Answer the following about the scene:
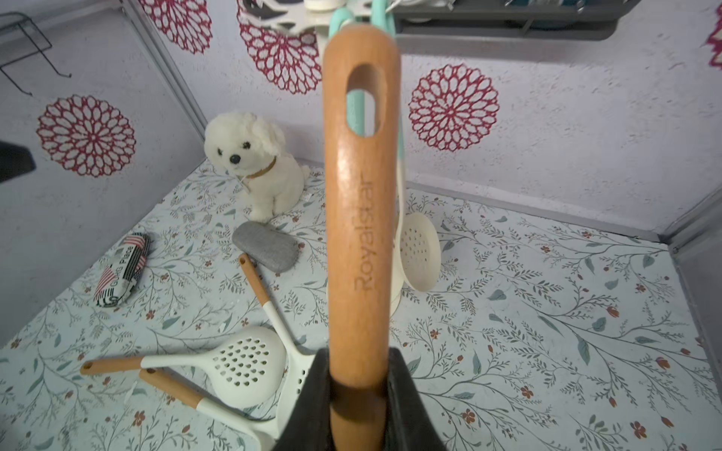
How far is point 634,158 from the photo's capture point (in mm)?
442

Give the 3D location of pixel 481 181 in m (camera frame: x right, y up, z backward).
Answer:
(0.290, 0.085, -0.590)

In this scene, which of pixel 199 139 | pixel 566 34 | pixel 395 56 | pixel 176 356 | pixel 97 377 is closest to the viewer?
pixel 395 56

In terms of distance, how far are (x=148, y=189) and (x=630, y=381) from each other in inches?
42.93

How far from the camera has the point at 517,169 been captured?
1.764ft

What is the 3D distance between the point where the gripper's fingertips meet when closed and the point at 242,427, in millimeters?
391

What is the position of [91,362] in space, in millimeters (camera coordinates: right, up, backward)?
(-450, -223, -425)

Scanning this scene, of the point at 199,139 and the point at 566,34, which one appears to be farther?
the point at 199,139

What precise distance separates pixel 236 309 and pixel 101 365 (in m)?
0.216

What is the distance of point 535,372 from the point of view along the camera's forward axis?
37.4 cm

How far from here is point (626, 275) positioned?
444 millimetres

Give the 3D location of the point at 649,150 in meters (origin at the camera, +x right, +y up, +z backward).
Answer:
(0.495, 0.111, -0.426)

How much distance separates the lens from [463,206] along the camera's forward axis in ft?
1.872

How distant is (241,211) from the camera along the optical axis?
0.630 m

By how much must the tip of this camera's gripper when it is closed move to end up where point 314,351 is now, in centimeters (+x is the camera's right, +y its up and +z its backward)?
(-7.3, -15.3, -32.6)

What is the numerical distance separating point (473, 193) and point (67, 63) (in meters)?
0.918

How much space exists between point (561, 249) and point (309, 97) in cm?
61.6

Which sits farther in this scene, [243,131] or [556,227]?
[556,227]

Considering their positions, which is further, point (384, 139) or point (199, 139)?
point (199, 139)

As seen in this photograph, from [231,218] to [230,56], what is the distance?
36.1 cm

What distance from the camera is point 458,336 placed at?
41.3cm

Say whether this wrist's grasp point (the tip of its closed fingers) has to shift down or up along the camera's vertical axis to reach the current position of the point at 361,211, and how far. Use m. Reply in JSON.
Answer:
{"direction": "up", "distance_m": 0.053}

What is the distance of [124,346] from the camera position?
0.455 m

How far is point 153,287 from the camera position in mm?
523

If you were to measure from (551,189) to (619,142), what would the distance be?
0.127 metres

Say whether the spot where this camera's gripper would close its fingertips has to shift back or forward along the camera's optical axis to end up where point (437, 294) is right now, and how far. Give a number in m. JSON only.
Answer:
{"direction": "forward", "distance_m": 0.363}

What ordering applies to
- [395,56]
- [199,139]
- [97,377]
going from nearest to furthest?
[395,56]
[97,377]
[199,139]
